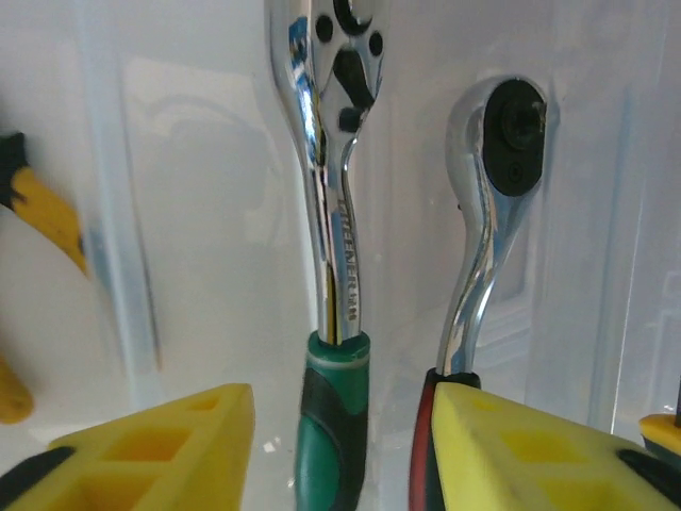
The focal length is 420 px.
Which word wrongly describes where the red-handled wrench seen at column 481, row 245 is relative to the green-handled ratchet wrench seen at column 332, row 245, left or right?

left

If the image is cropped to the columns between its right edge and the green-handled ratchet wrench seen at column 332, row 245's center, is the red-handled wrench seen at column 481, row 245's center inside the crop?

yes

